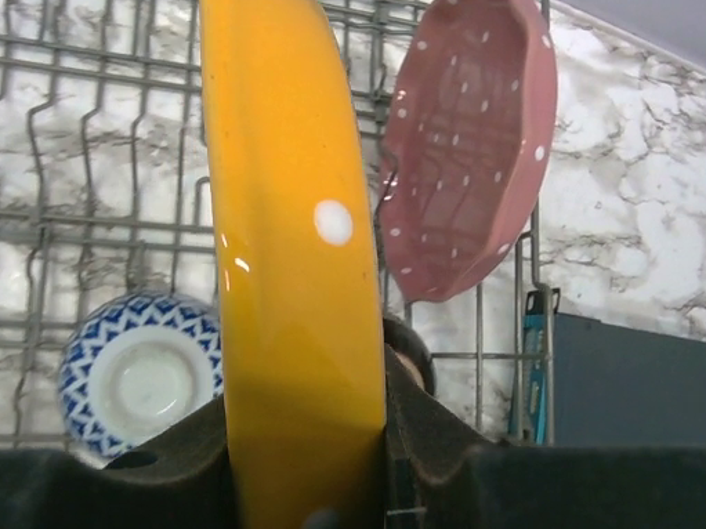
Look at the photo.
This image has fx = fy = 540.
The depth of the spot at pixel (489, 15) is 12.0 inches.
The depth of the spot at pixel (319, 42) is 3.2 inches.
The depth of the spot at pixel (358, 14) is 17.2 inches.
The depth of the spot at pixel (336, 11) is 17.1 inches.
The depth of the spot at pixel (585, 271) is 18.6 inches.
The depth of the spot at pixel (426, 181) is 14.9 inches.
